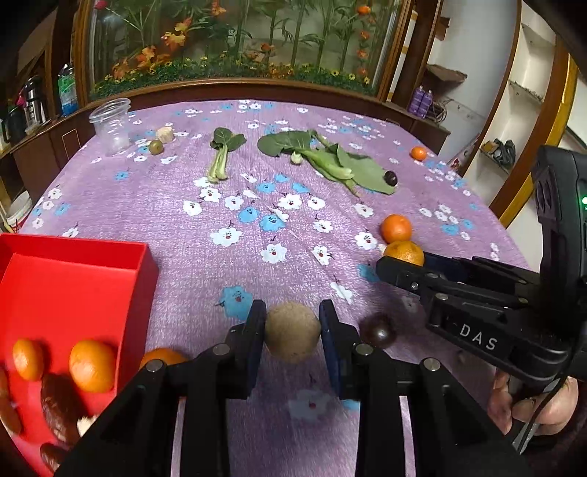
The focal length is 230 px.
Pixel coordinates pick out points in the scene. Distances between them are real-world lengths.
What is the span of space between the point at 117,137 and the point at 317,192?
0.337 m

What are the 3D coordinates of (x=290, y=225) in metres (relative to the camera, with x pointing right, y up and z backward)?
(-0.003, 0.020, -0.215)

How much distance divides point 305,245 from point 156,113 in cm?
49.9

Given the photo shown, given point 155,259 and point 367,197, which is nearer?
point 155,259

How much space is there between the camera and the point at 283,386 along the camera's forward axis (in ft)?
0.396

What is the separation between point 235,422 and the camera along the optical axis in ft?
0.330

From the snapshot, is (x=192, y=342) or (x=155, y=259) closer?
(x=192, y=342)

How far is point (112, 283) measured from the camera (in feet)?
0.446

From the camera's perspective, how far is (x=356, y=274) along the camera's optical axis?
7.41 inches

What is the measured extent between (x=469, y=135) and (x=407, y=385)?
1.776 meters

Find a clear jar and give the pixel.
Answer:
(110,127)

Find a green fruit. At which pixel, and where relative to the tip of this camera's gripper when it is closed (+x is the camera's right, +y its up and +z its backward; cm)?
[156, 147], offset (-20.0, 18.2, -13.3)

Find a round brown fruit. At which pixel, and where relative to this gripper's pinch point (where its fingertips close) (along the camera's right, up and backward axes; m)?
(292, 332), offset (0.000, -0.006, 0.028)

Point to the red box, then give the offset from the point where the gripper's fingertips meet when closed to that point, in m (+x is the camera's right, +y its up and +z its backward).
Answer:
(143, 264), offset (-0.099, 0.023, 0.004)

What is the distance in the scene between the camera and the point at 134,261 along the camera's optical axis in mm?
141

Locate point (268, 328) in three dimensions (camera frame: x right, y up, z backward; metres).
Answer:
(-0.012, -0.041, -0.108)

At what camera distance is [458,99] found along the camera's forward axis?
104.0cm

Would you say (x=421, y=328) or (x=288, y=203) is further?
(x=288, y=203)

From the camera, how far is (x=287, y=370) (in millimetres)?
128

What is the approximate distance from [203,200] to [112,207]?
0.113 meters

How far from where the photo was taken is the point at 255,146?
0.318 m

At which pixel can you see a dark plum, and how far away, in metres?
(378, 330), 0.138 metres
